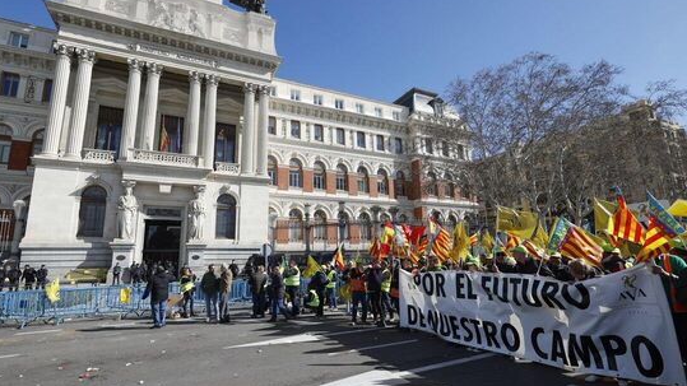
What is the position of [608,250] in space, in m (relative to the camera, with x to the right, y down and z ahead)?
(5.25, 1.14, 7.15)

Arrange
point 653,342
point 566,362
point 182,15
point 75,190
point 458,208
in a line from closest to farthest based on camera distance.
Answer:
point 653,342
point 566,362
point 75,190
point 182,15
point 458,208

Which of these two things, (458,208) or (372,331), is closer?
(372,331)

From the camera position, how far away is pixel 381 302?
396 inches

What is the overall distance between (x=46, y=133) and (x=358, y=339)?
22258 millimetres

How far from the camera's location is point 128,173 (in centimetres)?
2090

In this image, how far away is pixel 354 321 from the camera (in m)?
10.4

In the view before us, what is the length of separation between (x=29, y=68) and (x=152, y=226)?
15.6 meters

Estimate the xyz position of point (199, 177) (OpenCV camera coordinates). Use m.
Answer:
(-9.32, -0.98, 22.63)

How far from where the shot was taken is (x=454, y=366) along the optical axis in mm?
6118

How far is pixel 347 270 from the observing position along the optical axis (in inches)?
527

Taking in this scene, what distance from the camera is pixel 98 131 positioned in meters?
24.1

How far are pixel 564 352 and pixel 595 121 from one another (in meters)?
20.4

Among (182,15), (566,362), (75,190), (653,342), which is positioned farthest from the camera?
(182,15)

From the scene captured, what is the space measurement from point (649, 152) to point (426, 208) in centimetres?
1907

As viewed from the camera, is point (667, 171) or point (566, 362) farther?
point (667, 171)

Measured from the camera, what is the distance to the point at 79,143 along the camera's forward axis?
2053cm

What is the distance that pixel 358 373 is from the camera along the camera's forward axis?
19.0ft

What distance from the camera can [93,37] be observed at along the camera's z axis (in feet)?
70.9

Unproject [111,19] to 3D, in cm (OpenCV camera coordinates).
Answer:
(-1437, -1071, 2166)

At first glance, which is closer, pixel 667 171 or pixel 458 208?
pixel 667 171

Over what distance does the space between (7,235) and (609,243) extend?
30210 mm

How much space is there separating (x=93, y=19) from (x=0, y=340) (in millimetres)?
20232
